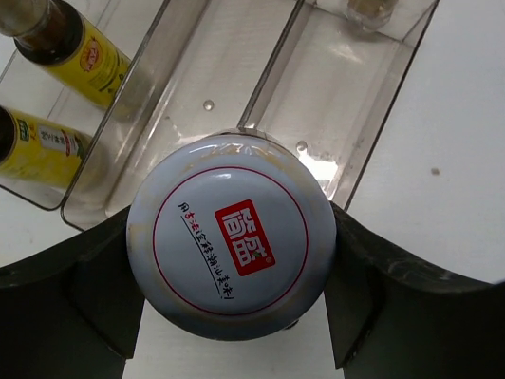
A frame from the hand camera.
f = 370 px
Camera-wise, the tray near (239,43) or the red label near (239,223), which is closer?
the red label
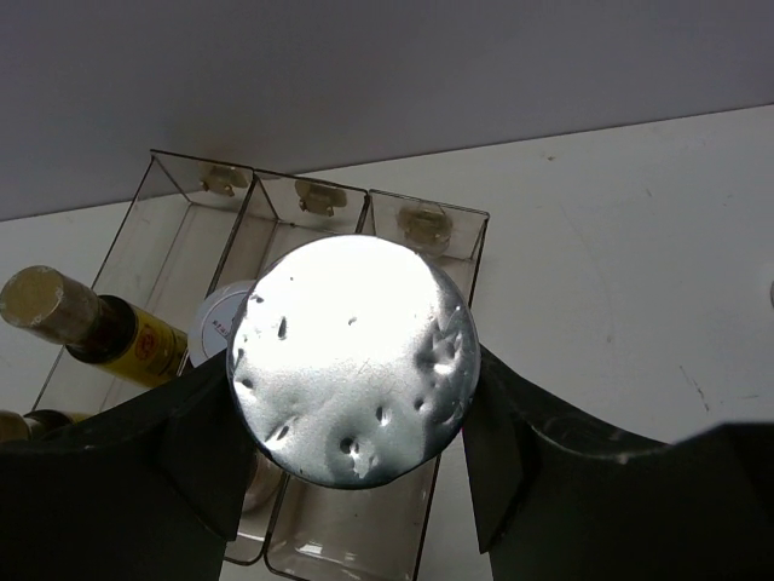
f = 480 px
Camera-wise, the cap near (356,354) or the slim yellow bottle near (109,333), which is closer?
the cap
